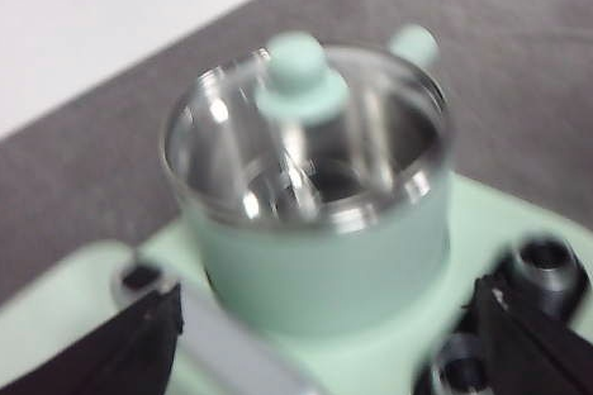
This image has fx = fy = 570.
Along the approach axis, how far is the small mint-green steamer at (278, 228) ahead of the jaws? Around 13.0 cm forward.
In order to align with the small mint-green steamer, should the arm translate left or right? I'm going with left.
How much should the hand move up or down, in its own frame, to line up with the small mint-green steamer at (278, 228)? The gripper should go 5.1 cm down.
